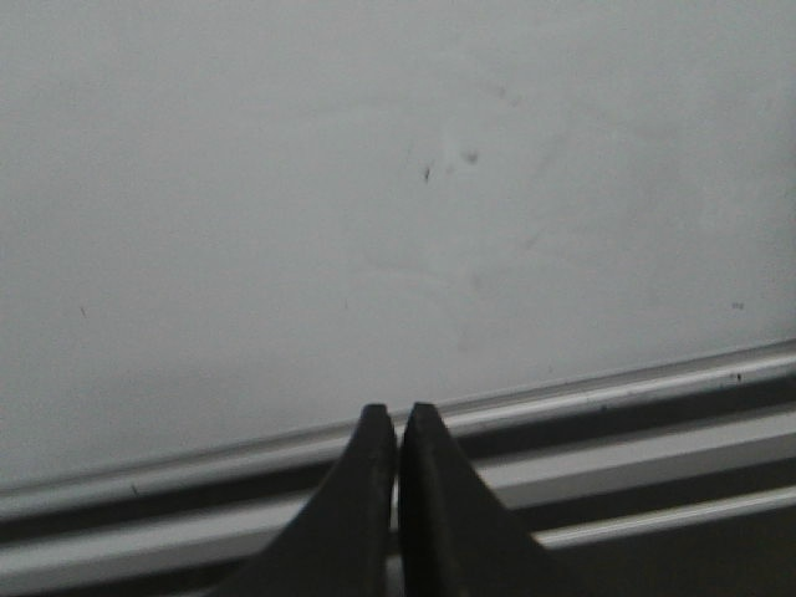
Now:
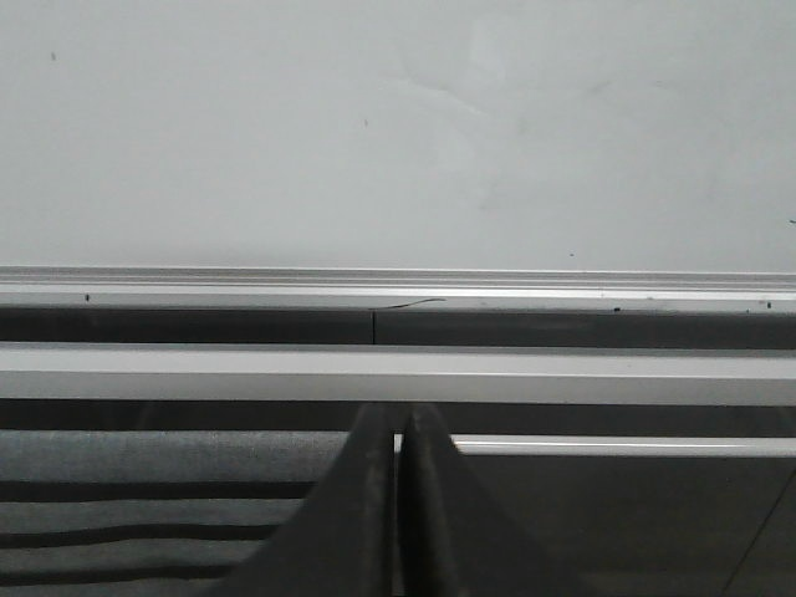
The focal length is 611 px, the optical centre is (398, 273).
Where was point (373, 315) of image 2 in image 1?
hidden
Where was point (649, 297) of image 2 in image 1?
[630, 392]
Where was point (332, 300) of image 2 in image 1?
hidden
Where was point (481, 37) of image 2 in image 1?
[424, 223]
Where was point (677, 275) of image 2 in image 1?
[648, 369]
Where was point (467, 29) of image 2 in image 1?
[410, 220]
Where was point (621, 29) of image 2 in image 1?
[535, 195]
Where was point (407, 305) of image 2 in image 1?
hidden
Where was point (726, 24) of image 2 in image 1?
[622, 171]
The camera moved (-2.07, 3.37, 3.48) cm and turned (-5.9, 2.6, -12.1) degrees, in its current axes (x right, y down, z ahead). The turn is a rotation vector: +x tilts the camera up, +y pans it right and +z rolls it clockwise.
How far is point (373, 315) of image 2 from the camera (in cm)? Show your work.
In image 1: hidden, so can't triangulate
Depth: about 24.9 cm
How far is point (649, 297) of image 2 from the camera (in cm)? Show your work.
In image 1: (630, 392)
Lens distortion: small
With the camera's turn undone = (630, 392) rotated by (5.9, -2.6, 12.1) degrees = (573, 368)
Disparity in x = 573 - 649 = -76 px
Pixels from centre = 573 - 398 = 175 px
Depth = (focal length * move right - pixels from centre * move ahead) / disparity = (611 * (-2.07) - 175 * 3.48) / (-76) = (-1264.77 - 609) / (-76) = -1873.77 / (-76) = 24.7 cm
